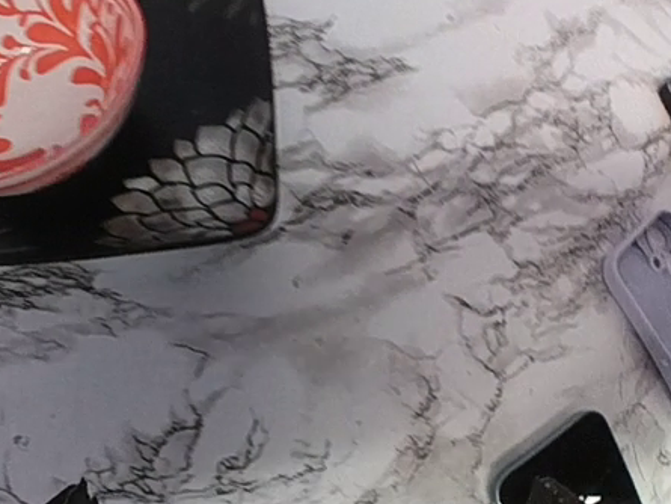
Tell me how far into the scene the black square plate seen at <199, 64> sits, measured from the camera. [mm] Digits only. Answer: 241
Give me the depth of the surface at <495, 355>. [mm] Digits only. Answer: 230
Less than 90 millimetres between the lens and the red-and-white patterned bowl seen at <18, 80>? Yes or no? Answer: No.
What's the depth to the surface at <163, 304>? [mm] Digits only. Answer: 212
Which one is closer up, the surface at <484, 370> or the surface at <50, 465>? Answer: surface at <50, 465>
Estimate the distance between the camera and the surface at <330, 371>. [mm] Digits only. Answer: 215
